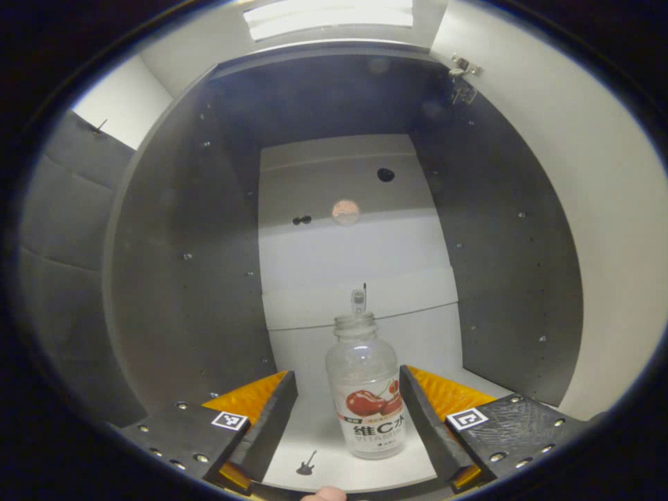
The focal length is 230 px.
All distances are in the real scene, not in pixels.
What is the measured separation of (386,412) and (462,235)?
1.166 feet

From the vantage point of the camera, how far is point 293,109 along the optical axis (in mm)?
363

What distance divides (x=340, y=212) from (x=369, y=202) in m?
0.070

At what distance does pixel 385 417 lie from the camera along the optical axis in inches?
6.14

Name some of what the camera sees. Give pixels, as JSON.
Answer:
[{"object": "cabinet shelf", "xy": [316, 445]}]

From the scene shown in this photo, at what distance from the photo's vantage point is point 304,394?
390 millimetres

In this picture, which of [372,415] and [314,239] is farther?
[314,239]

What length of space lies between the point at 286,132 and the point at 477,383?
2.437 feet

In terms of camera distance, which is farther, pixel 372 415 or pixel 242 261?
pixel 242 261

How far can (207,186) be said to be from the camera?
26.6 cm

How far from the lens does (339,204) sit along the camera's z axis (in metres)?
0.466

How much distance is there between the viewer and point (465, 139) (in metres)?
0.278

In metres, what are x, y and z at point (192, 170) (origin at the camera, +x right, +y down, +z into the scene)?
(-0.182, -0.116, 0.225)

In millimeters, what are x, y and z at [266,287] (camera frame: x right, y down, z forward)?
(-142, 86, 442)

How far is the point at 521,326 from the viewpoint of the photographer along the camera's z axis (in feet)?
0.697

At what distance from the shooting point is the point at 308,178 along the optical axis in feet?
1.592

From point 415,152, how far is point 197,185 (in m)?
0.496

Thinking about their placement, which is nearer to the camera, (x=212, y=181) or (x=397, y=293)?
(x=212, y=181)
